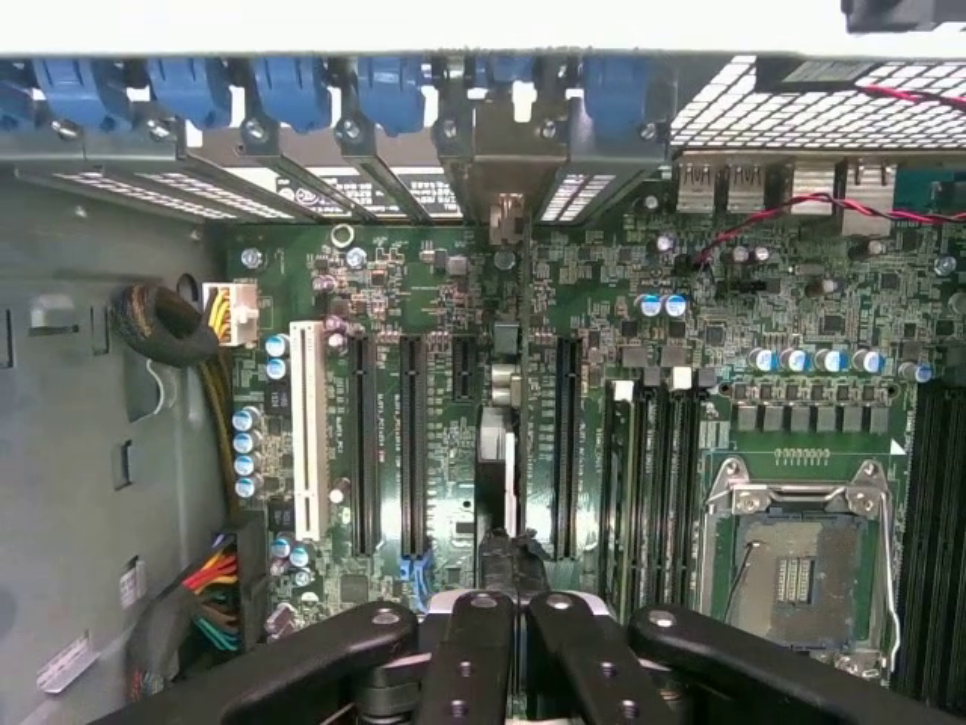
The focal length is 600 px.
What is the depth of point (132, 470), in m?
0.188
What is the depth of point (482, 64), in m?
0.115
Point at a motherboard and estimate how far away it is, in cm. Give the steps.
Location: (699, 449)
Edge pixels: (234, 404), (910, 451)
Size in pixels = √((910 - 234)² + (451 - 404)²) = 678 px
Actual size ≈ 27.4 cm
Depth = focal length × actual size / size in pixels = 600 × 27.4 / 678 = 24.2 cm
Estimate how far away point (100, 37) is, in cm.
8.3
